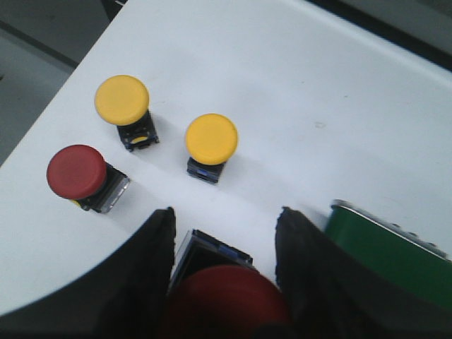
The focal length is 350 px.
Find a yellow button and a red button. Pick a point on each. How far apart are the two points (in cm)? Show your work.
Yellow button: pixel (121, 100), depth ≈ 24.7 cm
Red button: pixel (78, 169), depth ≈ 23.4 cm
Difference across the image ≈ 5.4 cm
Depth difference = 24.7 − 23.4 = 1.3 cm
Straight-line distance = √(difference across the image² + depth difference²) = √(5.4² + 1.3²) = 5.6 cm
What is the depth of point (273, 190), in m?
0.31
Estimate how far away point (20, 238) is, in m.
0.29
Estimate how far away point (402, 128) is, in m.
0.34
